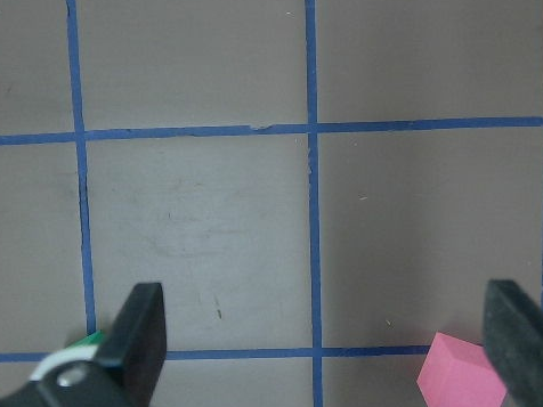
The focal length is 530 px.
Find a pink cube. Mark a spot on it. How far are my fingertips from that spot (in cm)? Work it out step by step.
Where the fingertips would meet: at (323, 292), depth ≈ 15.9 cm
Pink cube: at (462, 388), depth ≈ 50.1 cm
Forward = object depth - fingertip depth = 50.1 - 15.9 = 34.2 cm
Right of the fingertips ≈ 15.5 cm
Down from the fingertips ≈ 17.3 cm
Total distance = √(forward² + right² + down²) = √(34.2² + 15.5² + 17.3²) = 41.3 cm
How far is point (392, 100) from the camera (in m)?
0.536
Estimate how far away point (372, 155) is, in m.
0.542
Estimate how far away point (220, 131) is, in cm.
54.1
